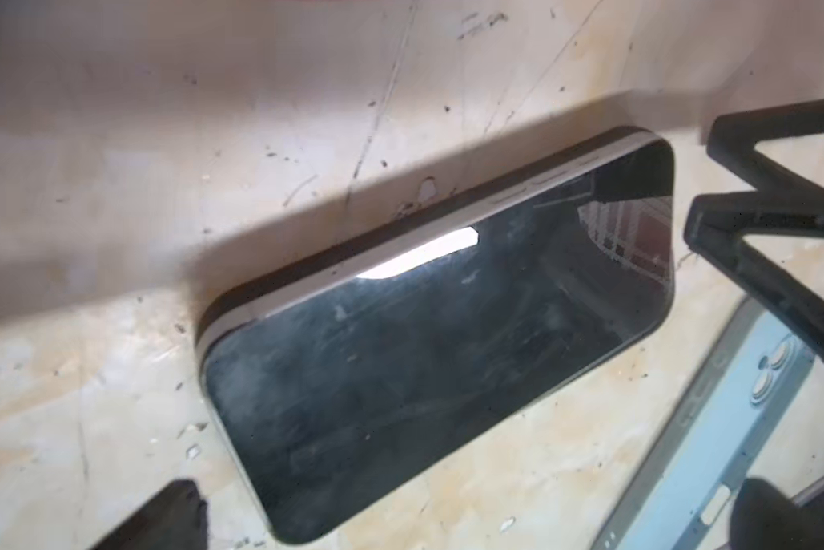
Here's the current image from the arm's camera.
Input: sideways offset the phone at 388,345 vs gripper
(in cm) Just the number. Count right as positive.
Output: -2.0
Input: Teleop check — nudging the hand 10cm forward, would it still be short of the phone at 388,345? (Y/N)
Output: N
